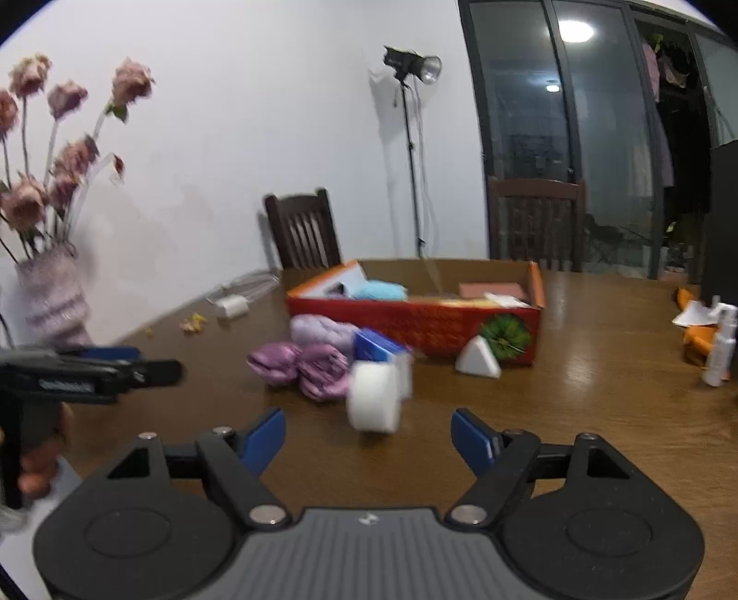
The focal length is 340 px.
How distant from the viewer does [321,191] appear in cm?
127.5

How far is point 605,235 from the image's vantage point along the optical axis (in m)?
1.738

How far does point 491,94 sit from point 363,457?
219.0cm

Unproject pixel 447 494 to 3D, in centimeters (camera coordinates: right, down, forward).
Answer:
(5.4, 11.3, 21.9)

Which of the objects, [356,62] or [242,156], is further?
[356,62]

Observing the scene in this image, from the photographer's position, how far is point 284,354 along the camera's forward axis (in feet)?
1.189

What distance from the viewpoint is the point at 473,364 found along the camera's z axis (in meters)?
0.356

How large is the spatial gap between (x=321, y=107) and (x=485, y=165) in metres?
1.054

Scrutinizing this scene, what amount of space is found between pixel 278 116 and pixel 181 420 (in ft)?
3.671

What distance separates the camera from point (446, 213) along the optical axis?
194.2 cm

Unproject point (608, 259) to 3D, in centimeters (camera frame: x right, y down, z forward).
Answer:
(154.6, -48.3, 180.4)

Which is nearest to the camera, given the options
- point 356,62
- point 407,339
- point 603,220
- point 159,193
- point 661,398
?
point 661,398

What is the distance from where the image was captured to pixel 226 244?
0.905 m

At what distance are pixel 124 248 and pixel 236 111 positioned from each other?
0.560 metres

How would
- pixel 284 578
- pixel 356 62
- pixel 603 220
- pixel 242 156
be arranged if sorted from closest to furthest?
pixel 284 578 → pixel 242 156 → pixel 356 62 → pixel 603 220

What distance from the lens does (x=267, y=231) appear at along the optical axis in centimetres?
106.8

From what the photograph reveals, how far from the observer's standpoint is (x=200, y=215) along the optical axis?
0.798 metres

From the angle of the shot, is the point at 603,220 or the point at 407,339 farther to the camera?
the point at 603,220

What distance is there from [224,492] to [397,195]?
84.24 inches

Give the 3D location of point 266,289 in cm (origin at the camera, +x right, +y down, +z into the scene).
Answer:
(-24.7, -10.7, 79.0)

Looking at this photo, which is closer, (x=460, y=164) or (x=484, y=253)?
(x=460, y=164)

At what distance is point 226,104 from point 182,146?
229mm

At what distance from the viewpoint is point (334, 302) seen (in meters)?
0.420
